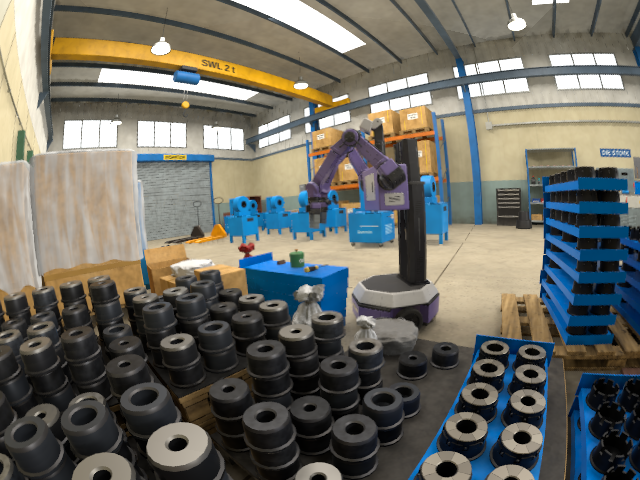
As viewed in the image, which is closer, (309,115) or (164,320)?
(164,320)

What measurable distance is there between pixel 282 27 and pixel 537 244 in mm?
7280

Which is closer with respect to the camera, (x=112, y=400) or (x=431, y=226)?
(x=112, y=400)

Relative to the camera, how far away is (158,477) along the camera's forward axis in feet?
0.923

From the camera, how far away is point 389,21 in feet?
18.264

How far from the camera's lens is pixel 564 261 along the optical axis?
1.033 metres

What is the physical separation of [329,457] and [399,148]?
5.010 feet

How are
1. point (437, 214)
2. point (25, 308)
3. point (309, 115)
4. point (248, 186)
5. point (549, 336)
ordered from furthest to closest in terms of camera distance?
point (248, 186), point (309, 115), point (437, 214), point (549, 336), point (25, 308)

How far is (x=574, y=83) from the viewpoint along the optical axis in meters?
4.531

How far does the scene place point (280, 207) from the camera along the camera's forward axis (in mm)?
8099

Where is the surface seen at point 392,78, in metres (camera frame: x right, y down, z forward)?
(2.365, -5.267, 8.060)

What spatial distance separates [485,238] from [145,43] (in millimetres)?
8987

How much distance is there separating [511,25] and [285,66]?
675.0 centimetres

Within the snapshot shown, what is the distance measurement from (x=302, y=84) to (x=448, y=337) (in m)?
7.662

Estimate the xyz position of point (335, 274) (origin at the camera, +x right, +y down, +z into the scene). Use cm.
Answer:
(8.3, 18.4, 151.2)

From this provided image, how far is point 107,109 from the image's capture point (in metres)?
7.716

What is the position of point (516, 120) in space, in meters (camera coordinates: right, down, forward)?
(5.291, -3.217, 5.924)

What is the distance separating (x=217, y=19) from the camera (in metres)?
4.953

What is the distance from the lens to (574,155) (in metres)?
5.028

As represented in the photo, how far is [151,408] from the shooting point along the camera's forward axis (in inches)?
15.17

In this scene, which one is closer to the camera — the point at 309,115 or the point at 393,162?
the point at 393,162

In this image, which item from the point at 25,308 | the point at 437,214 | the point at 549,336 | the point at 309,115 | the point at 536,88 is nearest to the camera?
the point at 25,308

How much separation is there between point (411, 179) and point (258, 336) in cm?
114.1
